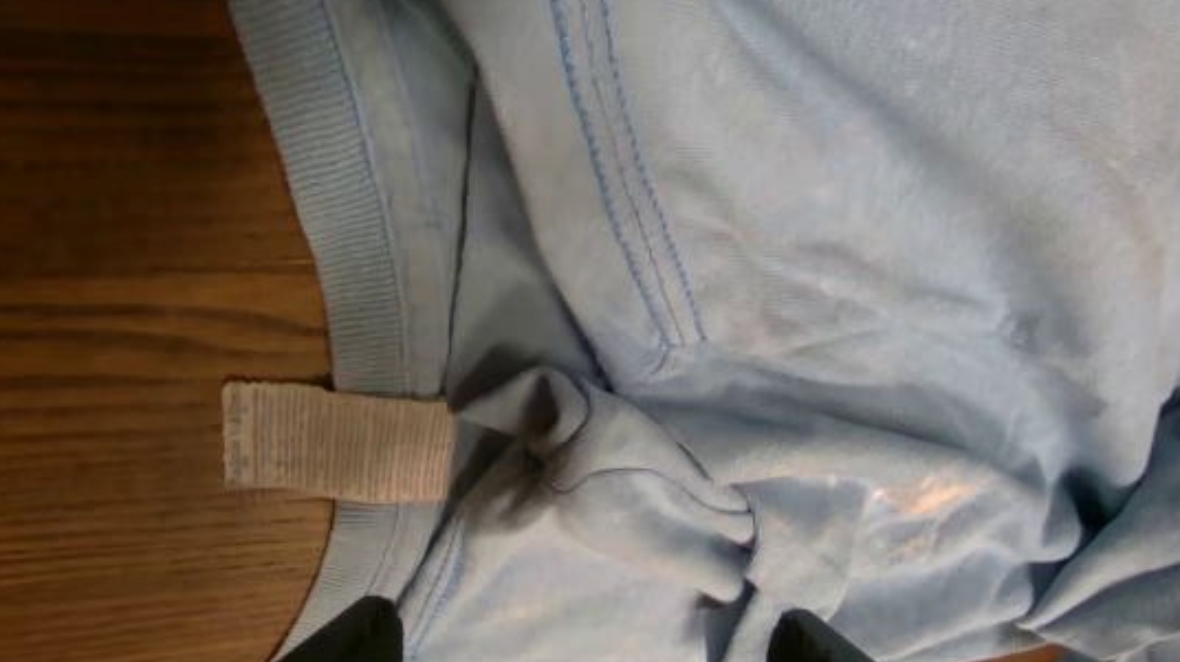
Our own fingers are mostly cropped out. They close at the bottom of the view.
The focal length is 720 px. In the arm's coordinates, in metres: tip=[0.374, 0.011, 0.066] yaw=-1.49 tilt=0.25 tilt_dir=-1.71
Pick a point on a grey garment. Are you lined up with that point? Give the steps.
Grey garment: pixel (868, 225)
Where the gripper would land: (510, 393)
Offset right in the picture ≈ 0.086 m
Offset up in the picture ≈ 0.028 m
Picture right, in the arm's axes = (cos(yaw), sin(yaw)) = (cos(-1.49), sin(-1.49)) = (0.081, -0.997)
Picture up, in the arm's axes = (-sin(yaw), cos(yaw)) = (0.997, 0.081)
Move = offset right * picture right + offset up * picture up = 0.086 * (0.081, -0.997) + 0.028 * (0.997, 0.081) = (0.035, -0.083) m
Target = tip + move = (0.374, 0.011) + (0.035, -0.083) = (0.409, -0.072) m
Length of the move = sqrt(0.035^2 + (-0.083)^2) = 0.090 m
Lined up (within 0.02 m)? 0.090 >= 0.02, so no
